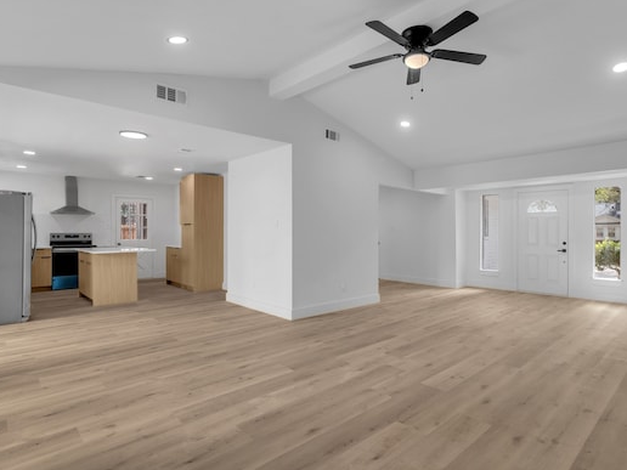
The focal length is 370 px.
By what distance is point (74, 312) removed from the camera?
6.10 metres

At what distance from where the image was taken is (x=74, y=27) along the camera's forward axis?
2987 mm

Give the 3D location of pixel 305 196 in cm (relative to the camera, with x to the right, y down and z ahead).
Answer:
(-10, -59, 556)

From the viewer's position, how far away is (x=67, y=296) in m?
7.55

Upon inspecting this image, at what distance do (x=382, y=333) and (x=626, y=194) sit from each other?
5427 mm

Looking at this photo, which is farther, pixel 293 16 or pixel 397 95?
pixel 397 95

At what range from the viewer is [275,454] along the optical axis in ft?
7.12

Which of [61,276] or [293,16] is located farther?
[61,276]

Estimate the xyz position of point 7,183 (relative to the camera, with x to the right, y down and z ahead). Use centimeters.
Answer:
(-655, -112, 845)

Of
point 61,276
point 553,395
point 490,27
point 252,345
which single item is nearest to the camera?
point 553,395

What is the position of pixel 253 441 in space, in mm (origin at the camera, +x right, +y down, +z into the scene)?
(-359, 1262, 2313)

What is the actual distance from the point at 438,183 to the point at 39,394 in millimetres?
6904

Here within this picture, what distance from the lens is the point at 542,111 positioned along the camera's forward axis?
4826 millimetres

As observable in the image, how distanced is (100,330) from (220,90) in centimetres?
345

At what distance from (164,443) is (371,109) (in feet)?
15.9

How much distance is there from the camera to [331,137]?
5931mm

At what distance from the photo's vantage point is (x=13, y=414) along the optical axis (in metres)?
2.77

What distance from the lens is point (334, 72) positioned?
4.10 metres

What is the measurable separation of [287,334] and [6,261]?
402 cm

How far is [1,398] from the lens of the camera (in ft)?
9.96

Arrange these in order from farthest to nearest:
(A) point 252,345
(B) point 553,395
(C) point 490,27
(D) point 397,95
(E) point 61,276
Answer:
(E) point 61,276 → (D) point 397,95 → (A) point 252,345 → (C) point 490,27 → (B) point 553,395

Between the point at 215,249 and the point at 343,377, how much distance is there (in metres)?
5.67
